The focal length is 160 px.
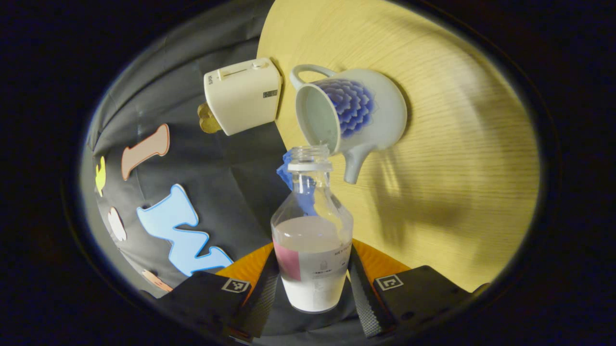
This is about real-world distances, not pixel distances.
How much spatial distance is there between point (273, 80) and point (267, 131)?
10.43 inches

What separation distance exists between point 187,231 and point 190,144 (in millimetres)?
354

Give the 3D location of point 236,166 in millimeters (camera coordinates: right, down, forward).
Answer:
(-236, -38, 466)

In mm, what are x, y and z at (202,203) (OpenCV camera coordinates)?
(-353, 102, 419)

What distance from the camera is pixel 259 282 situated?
0.068 m

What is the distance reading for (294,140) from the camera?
42.0cm

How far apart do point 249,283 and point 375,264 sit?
3.22 inches

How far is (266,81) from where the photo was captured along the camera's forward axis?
248mm

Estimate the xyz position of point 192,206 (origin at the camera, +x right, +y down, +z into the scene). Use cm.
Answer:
(-39.3, 11.8, 40.5)

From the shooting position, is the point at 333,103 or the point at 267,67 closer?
the point at 333,103

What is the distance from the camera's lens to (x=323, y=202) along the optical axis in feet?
0.319

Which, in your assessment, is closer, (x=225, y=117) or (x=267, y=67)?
(x=267, y=67)

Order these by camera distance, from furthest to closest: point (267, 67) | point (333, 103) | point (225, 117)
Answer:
point (225, 117) → point (267, 67) → point (333, 103)

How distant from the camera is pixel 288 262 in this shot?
89 millimetres

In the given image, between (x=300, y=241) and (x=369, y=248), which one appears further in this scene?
(x=369, y=248)

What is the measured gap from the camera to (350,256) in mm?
106

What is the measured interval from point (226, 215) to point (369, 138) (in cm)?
50.0

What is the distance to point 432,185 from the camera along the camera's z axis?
10.4 cm

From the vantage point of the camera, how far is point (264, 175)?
496mm

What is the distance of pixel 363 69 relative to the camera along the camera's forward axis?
0.287ft

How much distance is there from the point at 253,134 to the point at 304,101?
432 millimetres

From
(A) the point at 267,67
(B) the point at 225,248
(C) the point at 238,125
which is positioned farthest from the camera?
(B) the point at 225,248

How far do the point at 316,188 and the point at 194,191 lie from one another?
50.2cm
